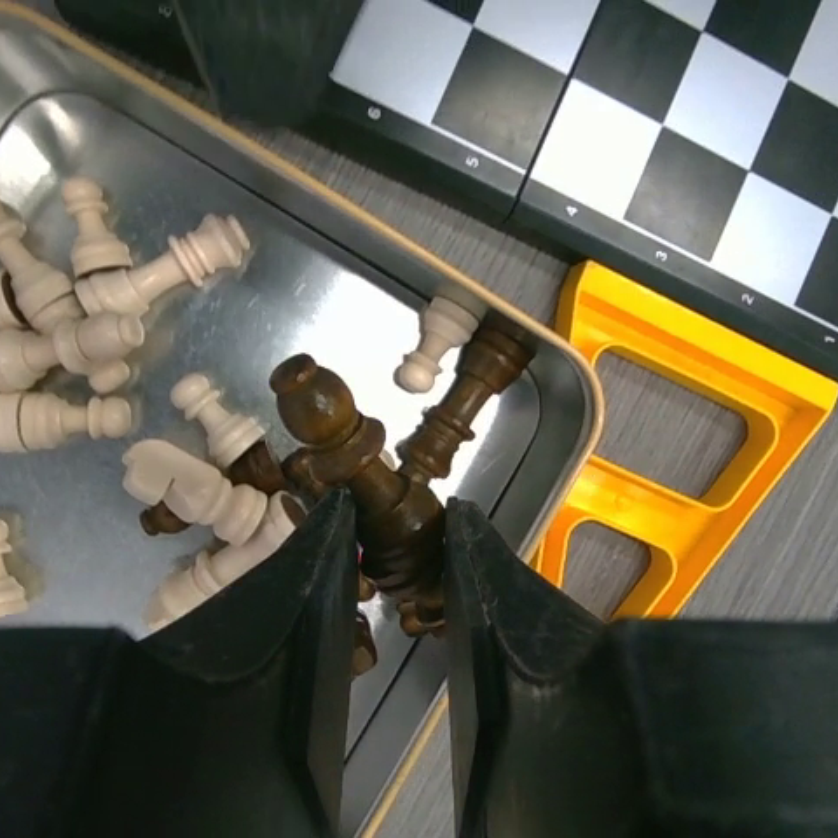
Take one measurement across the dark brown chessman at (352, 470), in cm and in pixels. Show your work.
Physical size ≈ 5.1 cm
Opposite edges: (277, 368), (439, 589)
Size in the image = √((439 − 277)² + (589 − 368)²) = 274 px
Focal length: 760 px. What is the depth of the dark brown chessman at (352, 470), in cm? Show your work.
Distance from the camera = focal length × physical size ÷ size in the image = 760 × 5.1 ÷ 274 = 14.1 cm
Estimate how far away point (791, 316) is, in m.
0.239
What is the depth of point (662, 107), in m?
0.230
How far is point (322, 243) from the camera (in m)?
0.230
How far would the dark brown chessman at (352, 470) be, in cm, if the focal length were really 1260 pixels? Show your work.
Distance from the camera = focal length × physical size ÷ size in the image = 1260 × 5.1 ÷ 274 = 23.5 cm
